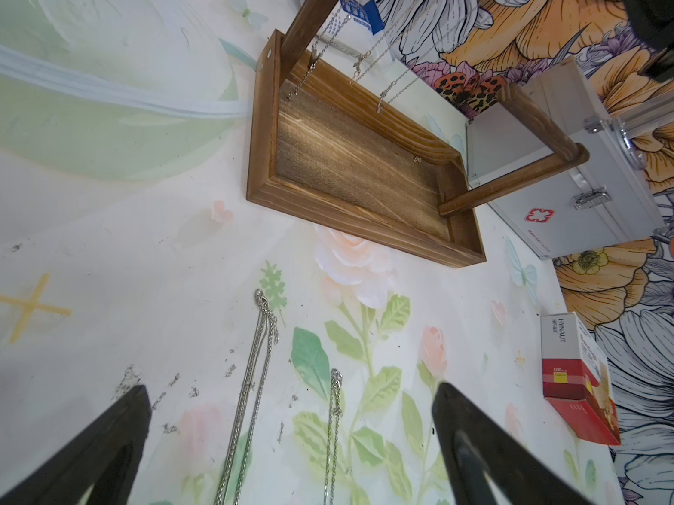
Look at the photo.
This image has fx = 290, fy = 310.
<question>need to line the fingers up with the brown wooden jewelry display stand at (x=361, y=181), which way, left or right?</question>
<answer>right</answer>
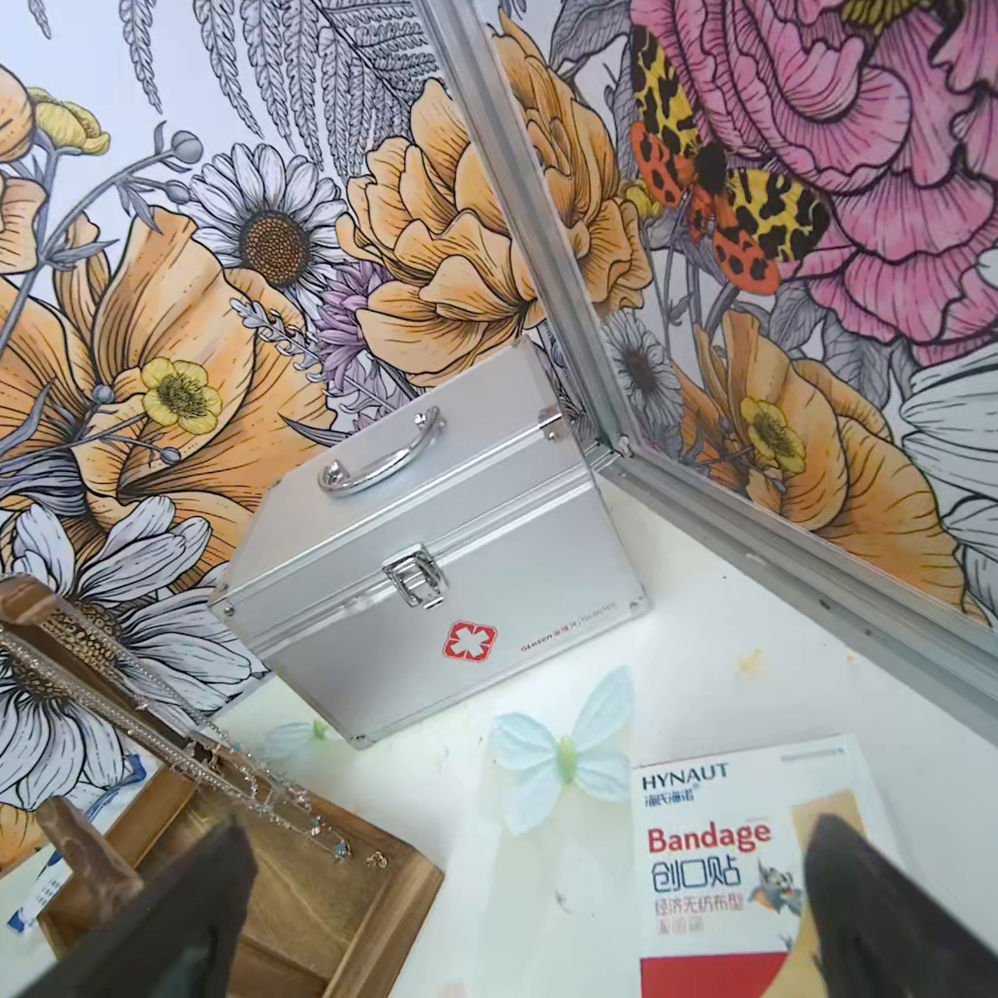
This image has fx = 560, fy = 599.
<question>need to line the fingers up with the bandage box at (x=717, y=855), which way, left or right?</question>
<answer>right</answer>
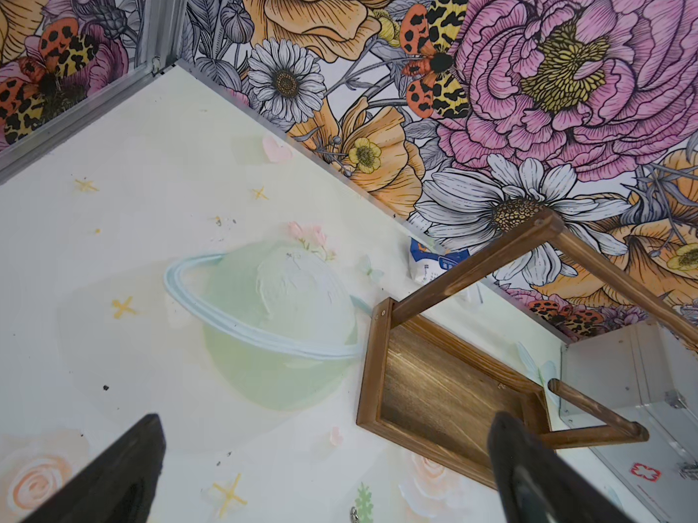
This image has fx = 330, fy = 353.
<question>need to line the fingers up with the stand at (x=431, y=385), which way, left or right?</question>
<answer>right</answer>
